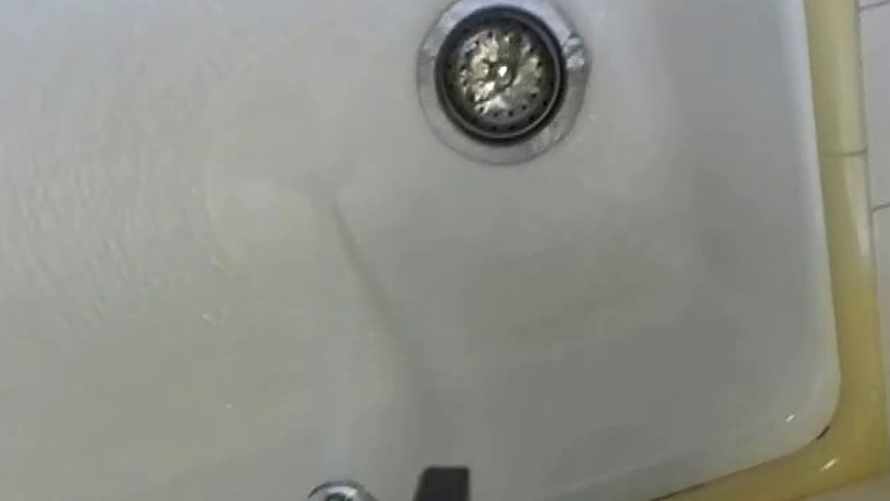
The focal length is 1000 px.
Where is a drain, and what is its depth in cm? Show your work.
Pixel: (501, 51)
Edges: (427, 38), (575, 112)
Size in pixels = √((575 - 427)² + (112 - 38)²) = 165 px
Real size ≈ 10.9 cm
Distance = focal length × real size / size in pixels = 1000 × 10.9 / 165 = 66.1 cm
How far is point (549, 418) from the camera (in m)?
0.71
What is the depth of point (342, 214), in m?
0.67
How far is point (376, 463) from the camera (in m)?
0.70
